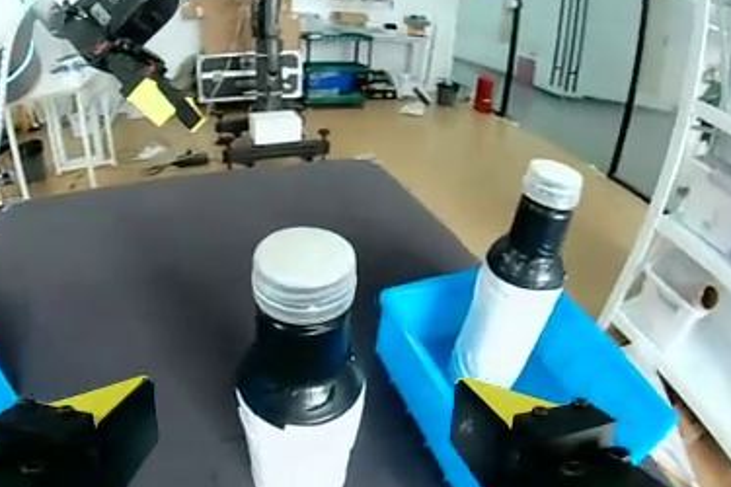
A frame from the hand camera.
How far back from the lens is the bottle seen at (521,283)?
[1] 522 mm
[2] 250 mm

[2] 250 mm

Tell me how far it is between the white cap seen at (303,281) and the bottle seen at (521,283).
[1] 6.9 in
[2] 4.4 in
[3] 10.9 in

[1] 6.9 in

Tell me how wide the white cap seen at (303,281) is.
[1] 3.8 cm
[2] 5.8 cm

[1] 3.8 cm

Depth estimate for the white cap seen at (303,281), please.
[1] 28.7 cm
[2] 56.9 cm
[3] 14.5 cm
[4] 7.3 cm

[3] 14.5 cm

